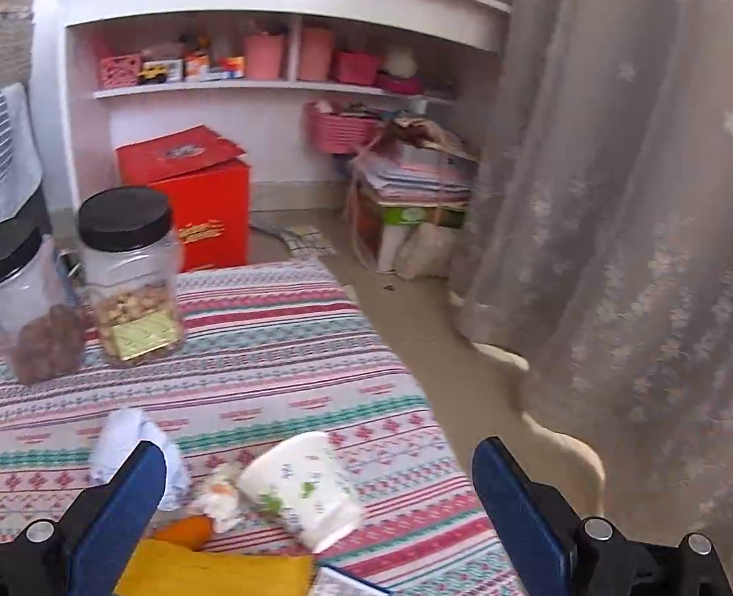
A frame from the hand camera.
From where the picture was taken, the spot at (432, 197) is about 958 millimetres away.
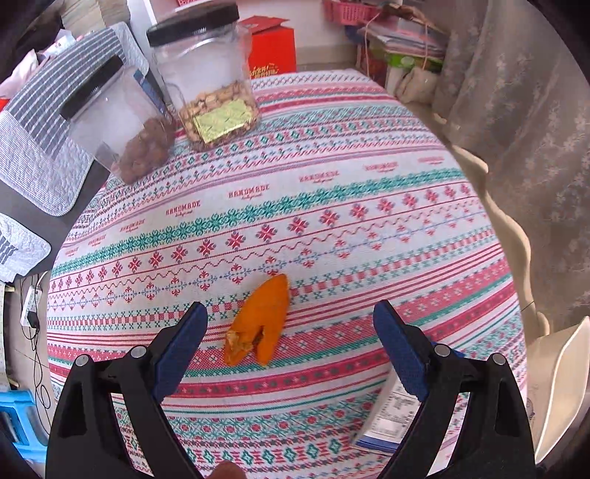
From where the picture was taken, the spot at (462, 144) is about 521 millimetres away.
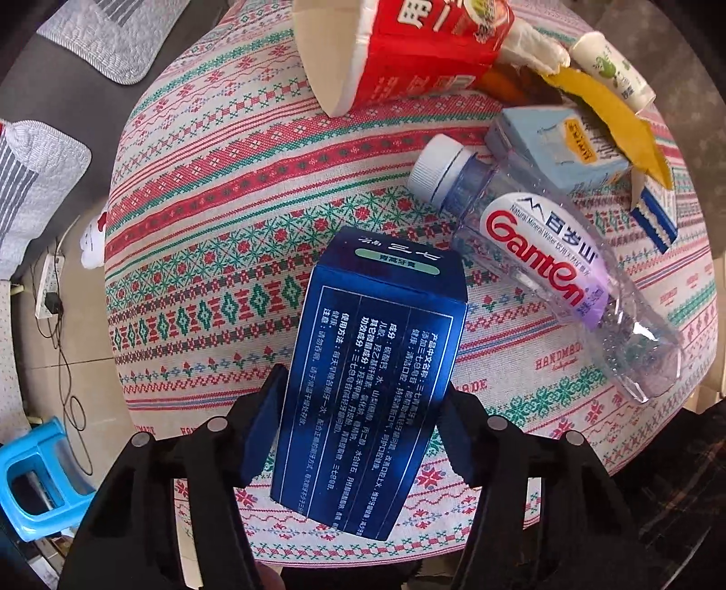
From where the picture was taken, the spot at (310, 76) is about 125 millimetres away.
